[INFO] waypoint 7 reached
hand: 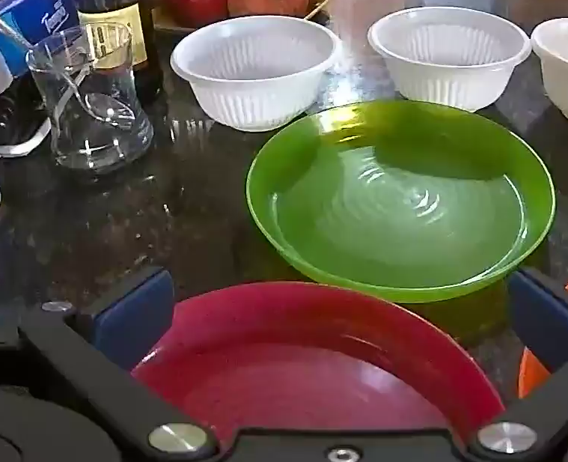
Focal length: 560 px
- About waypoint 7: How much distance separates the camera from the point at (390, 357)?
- 25.4 cm
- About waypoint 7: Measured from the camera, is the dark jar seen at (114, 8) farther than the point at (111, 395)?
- yes
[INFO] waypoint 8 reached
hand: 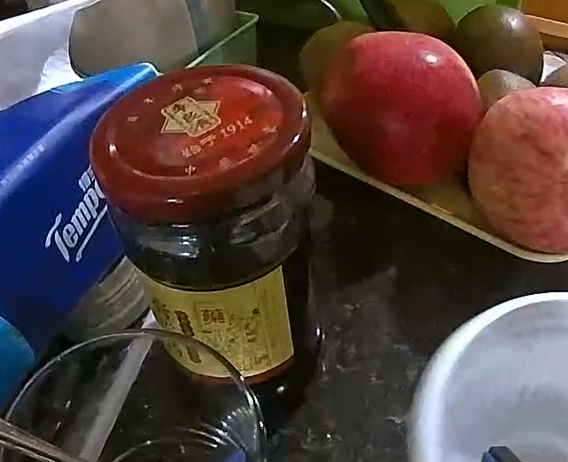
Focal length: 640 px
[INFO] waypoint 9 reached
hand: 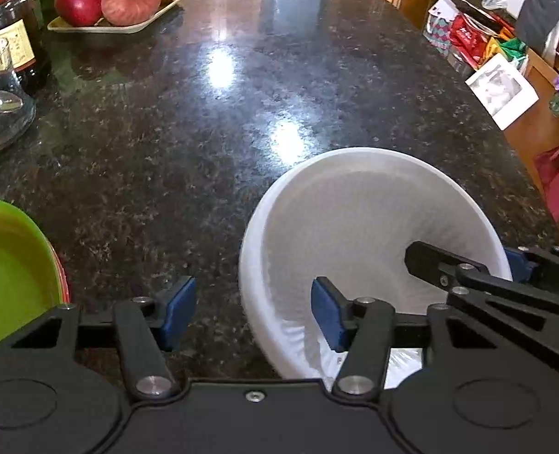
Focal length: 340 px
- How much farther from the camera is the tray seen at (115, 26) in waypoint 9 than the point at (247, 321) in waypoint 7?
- 8.4 cm
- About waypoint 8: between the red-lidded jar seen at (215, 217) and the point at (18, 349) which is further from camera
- the point at (18, 349)
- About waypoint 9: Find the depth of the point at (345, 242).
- 18.0 cm
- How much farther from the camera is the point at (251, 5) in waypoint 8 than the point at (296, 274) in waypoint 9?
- 33.0 cm
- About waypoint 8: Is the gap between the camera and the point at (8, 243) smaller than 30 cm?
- yes
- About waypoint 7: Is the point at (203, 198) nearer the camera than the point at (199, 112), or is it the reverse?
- the point at (203, 198)
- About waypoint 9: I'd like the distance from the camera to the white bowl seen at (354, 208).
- 17.5 cm
